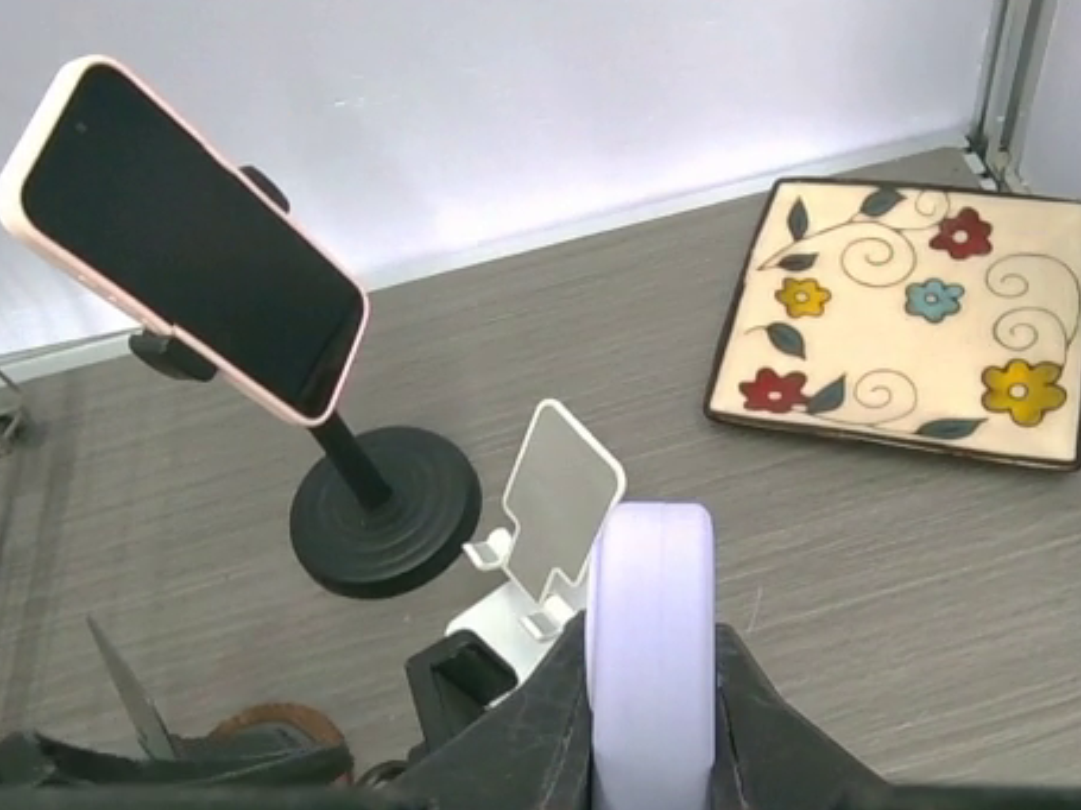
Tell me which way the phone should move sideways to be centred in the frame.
Right.
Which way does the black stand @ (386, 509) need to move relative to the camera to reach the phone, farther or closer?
Closer.
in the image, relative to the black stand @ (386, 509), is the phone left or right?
Left.
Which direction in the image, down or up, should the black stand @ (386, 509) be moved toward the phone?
Up.
